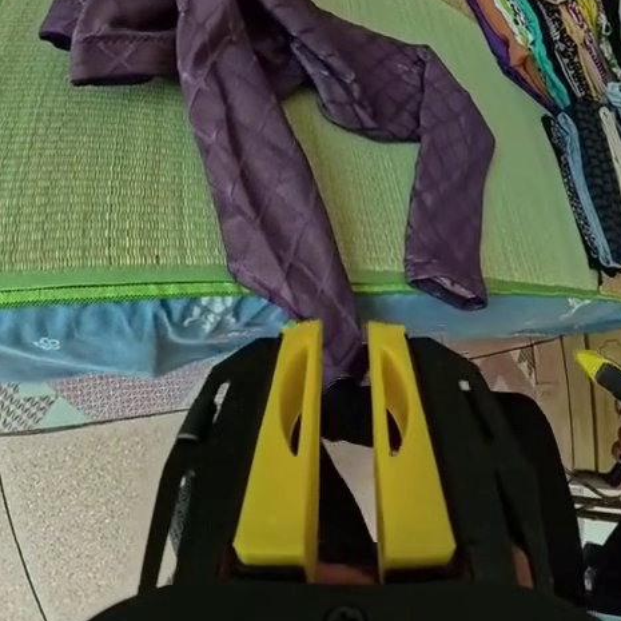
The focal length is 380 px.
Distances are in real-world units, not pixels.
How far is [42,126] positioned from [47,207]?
3.31 inches

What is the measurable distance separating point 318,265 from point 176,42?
25.1cm

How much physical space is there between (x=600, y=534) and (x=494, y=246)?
44.72 inches

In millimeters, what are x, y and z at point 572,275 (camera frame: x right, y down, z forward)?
(552, -83, 674)

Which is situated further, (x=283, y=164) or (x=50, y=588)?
(x=50, y=588)

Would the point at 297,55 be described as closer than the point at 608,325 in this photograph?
Yes

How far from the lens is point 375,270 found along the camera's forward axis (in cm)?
39.9

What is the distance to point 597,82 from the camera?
72.8cm

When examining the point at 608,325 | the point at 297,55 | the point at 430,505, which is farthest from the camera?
the point at 608,325

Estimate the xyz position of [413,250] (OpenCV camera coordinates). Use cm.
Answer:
(11.8, -7.1, 42.2)

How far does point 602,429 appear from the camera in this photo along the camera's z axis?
1.487m

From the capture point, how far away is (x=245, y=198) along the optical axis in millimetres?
316

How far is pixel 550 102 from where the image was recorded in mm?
844

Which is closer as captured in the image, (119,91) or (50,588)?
(119,91)

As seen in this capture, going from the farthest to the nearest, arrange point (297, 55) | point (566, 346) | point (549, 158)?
point (566, 346)
point (549, 158)
point (297, 55)

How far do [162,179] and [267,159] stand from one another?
9.6 centimetres

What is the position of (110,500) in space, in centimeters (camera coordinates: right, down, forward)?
(-44.3, 39.6, 68.6)

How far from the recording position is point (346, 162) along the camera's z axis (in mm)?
423

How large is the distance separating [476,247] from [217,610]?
0.515 metres

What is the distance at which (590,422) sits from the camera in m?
1.548

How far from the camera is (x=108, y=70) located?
262mm

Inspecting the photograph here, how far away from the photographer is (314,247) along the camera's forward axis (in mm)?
333
